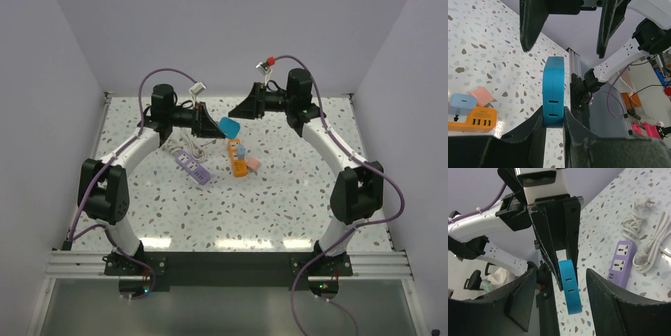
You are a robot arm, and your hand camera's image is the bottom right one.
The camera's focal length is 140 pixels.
<question>Of the two, the blue plug at pixel (570, 289) and the surface at (507, 183), which is closest to the camera?</question>
<answer>The blue plug at pixel (570, 289)</answer>
<question>How much distance separates the camera from the surface at (525, 302), in centimetres?</question>
<answer>10.3 cm</answer>
<question>What depth does the camera see the surface at (582, 272) at, in centimetres?</question>
<answer>54.6 cm</answer>
<question>The surface at (599, 288) and the surface at (603, 206): which one is nearer to the camera?</question>
<answer>The surface at (599, 288)</answer>
<question>Can you tell if the surface at (589, 238) is more than 40 cm away from the camera?</question>
<answer>Yes</answer>
